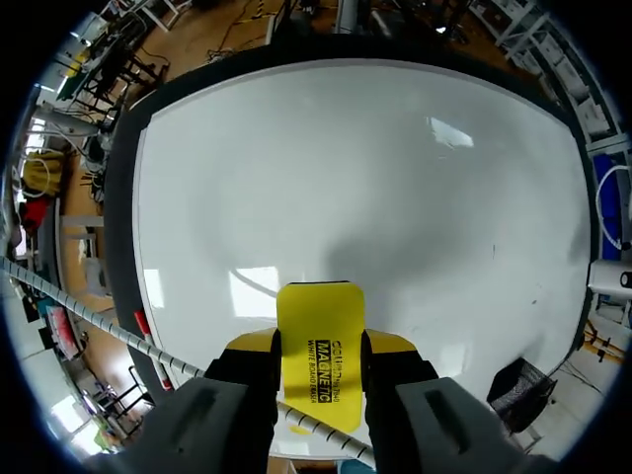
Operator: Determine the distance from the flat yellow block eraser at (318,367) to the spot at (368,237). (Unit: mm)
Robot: I get 120 mm.
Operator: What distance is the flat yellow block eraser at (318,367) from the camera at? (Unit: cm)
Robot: 9.7 cm.
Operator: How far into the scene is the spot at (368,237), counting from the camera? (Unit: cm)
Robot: It's 18.3 cm away.
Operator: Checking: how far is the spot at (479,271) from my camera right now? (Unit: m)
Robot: Depth: 0.177 m.
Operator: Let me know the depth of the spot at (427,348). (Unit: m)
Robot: Roughly 0.185 m from the viewpoint.
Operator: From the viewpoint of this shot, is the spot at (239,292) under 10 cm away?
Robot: no
